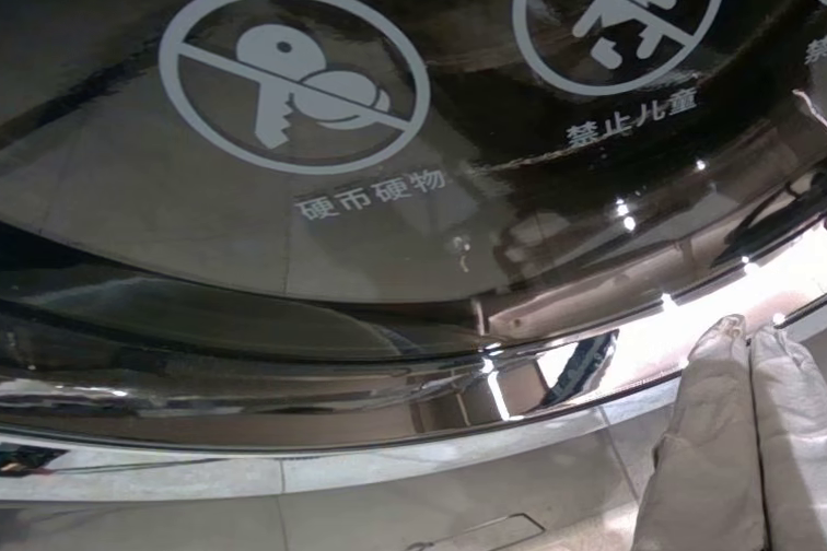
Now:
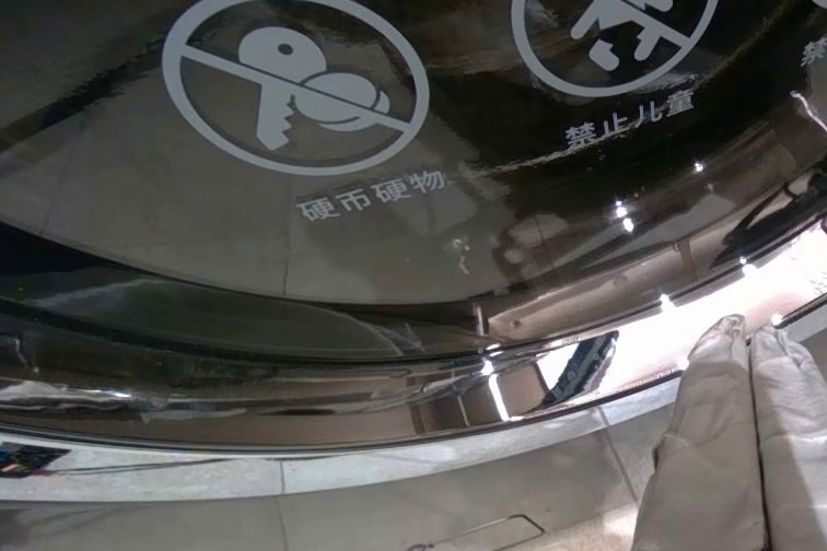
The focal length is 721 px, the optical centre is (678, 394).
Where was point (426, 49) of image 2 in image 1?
[426, 47]
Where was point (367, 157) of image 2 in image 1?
[367, 156]
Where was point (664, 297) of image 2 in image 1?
[665, 297]
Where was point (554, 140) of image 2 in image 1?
[555, 139]
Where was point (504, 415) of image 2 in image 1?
[505, 415]
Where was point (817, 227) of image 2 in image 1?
[820, 226]
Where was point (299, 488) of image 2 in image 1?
[299, 487]
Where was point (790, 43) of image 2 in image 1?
[793, 41]
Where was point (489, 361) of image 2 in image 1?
[489, 360]
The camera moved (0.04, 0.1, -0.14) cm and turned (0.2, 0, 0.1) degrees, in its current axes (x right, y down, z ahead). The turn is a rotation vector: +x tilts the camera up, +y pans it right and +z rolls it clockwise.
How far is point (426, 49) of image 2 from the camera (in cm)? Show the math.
Match in image 1: (426, 47)
Lens distortion: small
Corrected for the turn = (426, 47) rotated by (-0.2, 0, -0.1) degrees = (426, 51)
Shift in y = 51 - 49 = 2 px, too small to triangulate
Depth ≈ 16.4 cm
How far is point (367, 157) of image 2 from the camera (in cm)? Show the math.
Match in image 1: (367, 156)
Lens distortion: small
Corrected for the turn = (367, 156) rotated by (-0.2, 0, -0.1) degrees = (367, 159)
Shift in y = 159 - 157 = 2 px, too small to triangulate
Depth ≈ 18.7 cm
